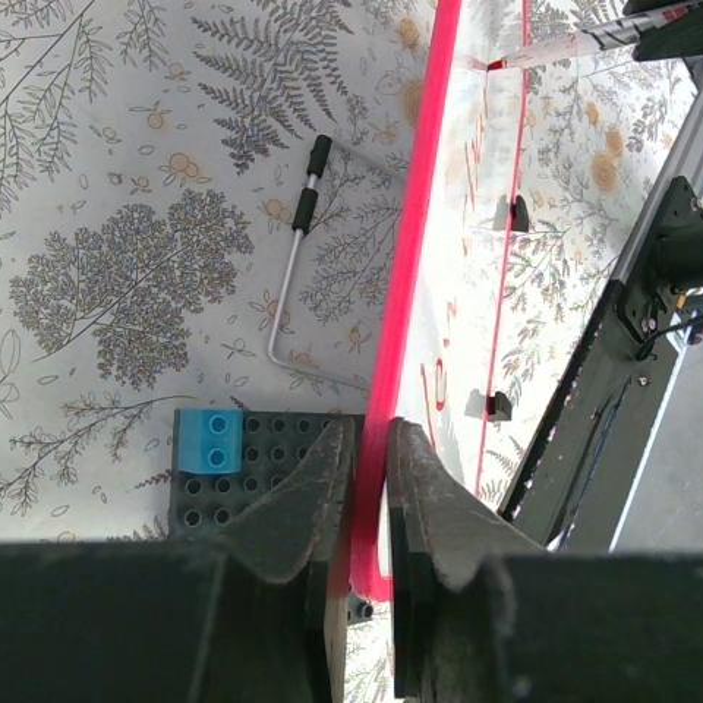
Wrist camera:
If this photo were rotated 180 degrees, which side would the blue block near (208, 428) be on, right or left?
right

If the blue block near (208, 428) were pushed directly toward the centre of the photo, which way would it move in the image, right or left?
right

